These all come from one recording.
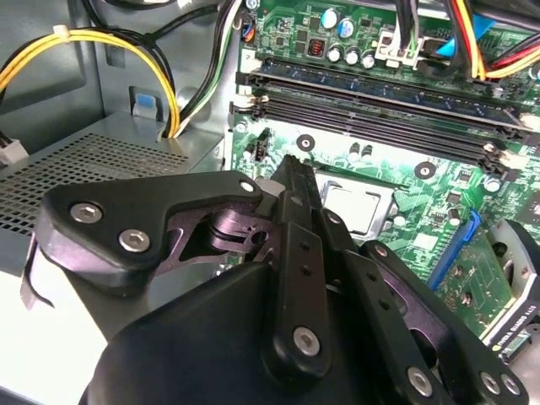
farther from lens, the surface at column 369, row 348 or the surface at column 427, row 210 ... surface at column 427, row 210
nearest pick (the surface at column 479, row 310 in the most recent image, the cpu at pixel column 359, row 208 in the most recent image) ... surface at column 479, row 310 in the most recent image
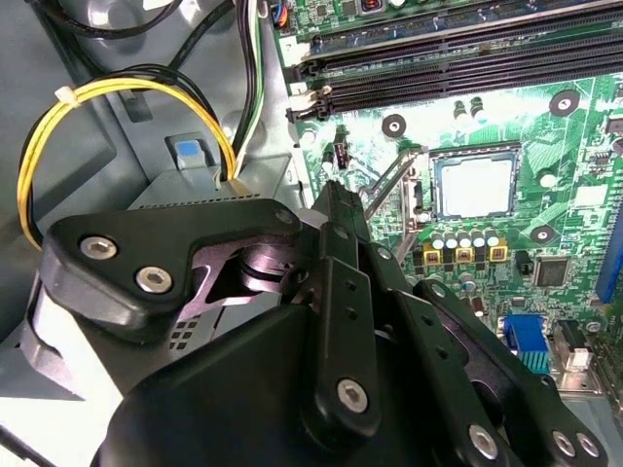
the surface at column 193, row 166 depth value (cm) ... 23.6
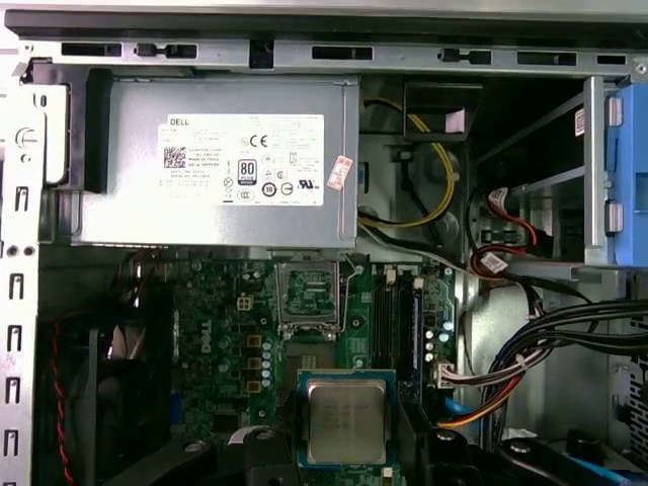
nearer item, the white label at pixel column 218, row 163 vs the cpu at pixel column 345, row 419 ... cpu
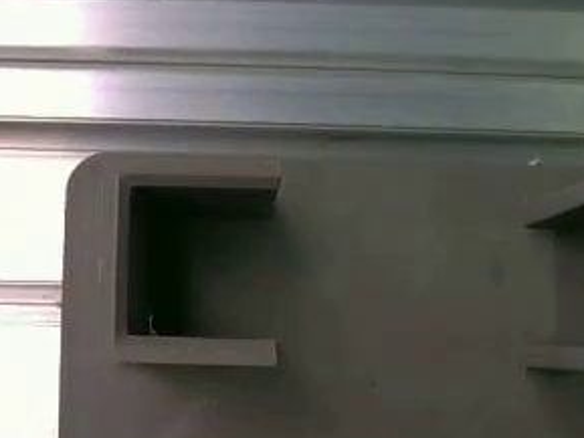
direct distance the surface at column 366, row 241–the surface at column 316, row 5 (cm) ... 6.1
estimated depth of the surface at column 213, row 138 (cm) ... 19.9
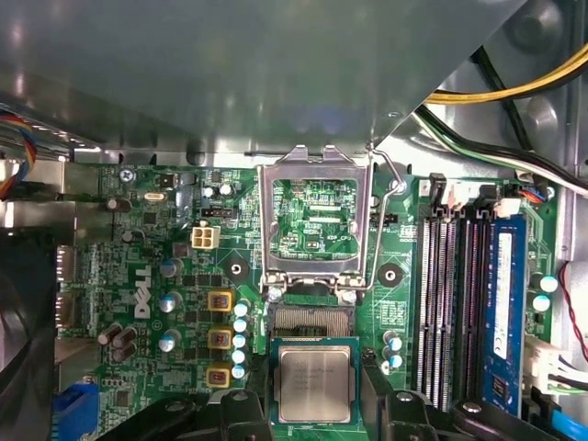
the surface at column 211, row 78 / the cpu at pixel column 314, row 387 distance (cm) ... 12.5
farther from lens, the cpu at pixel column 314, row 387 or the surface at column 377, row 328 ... surface at column 377, row 328
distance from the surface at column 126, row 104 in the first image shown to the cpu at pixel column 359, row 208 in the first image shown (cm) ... 18.4
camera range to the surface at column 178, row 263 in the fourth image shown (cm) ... 18.6
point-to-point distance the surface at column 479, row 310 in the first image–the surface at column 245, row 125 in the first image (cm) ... 17.1
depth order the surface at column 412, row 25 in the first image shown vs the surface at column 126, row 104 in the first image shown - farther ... surface at column 126, row 104 in the first image shown
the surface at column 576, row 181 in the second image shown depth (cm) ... 19.2
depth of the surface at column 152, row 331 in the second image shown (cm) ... 7.0
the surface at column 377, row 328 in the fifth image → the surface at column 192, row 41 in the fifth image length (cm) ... 15.1
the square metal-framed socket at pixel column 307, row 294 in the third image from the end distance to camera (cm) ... 32.4
